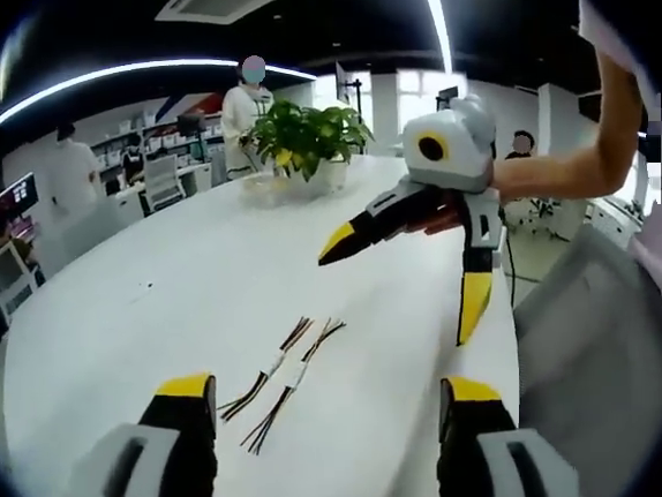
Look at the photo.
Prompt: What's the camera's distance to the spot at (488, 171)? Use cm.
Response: 17.2cm

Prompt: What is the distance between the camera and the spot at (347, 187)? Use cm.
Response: 90.3cm

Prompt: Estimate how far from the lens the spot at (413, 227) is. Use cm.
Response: 24.7cm

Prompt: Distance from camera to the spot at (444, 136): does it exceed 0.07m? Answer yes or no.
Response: yes

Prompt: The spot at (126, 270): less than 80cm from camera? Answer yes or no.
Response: yes

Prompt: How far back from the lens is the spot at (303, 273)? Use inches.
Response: 15.5in

